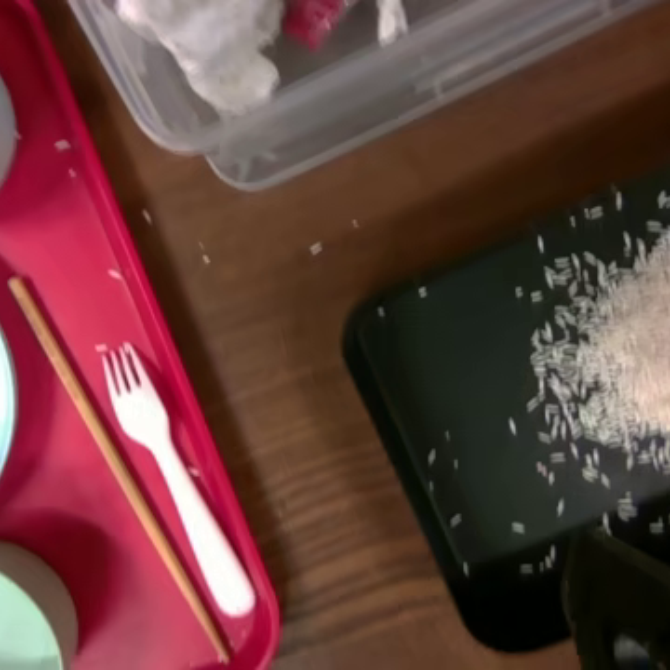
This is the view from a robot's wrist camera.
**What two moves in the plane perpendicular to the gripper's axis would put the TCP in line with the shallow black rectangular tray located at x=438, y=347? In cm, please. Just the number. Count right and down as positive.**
[8.2, 6.2]

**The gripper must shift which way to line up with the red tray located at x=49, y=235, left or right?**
left

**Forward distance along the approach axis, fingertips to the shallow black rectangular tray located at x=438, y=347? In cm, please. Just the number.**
20.3

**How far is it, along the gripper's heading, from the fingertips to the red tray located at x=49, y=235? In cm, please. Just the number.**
24.0

